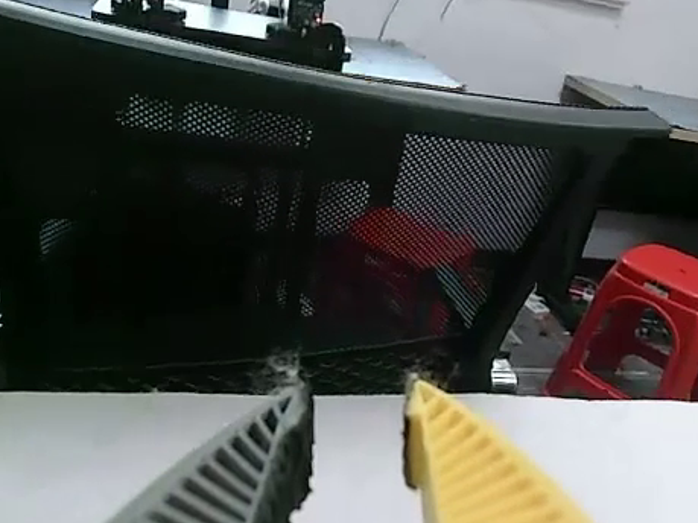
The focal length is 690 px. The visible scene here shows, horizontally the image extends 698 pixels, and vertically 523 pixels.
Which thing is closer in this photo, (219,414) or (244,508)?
(244,508)

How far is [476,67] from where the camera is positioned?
2.02m

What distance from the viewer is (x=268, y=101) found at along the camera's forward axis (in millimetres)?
454

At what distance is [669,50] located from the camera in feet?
6.83

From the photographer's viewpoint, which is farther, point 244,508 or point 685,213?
point 685,213

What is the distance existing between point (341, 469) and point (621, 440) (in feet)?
0.57

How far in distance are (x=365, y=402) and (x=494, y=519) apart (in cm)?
27.4

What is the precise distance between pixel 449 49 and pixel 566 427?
174.6 centimetres

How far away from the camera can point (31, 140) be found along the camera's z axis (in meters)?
0.46

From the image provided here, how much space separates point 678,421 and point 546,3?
178.0 centimetres

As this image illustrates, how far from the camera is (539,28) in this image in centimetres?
198.9

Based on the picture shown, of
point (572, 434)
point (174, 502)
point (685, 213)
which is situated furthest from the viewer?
point (685, 213)

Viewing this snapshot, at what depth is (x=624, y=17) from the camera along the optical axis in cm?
201.5

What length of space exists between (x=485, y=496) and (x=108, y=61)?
39.9 cm

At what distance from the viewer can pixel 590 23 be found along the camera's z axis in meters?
2.01

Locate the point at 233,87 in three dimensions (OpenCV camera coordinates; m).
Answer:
(-0.074, -0.112, 0.442)

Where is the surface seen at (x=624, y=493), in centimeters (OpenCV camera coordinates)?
(14.5, 12.2, 36.5)

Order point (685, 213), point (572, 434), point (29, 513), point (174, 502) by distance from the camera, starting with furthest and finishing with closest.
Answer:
point (685, 213)
point (572, 434)
point (29, 513)
point (174, 502)

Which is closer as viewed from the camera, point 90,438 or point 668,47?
point 90,438

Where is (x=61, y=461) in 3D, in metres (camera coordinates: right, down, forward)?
(-0.123, 0.085, 0.298)

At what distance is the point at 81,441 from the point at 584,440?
0.27 m

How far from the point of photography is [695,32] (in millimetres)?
2067

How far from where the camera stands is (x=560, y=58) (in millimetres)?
2049
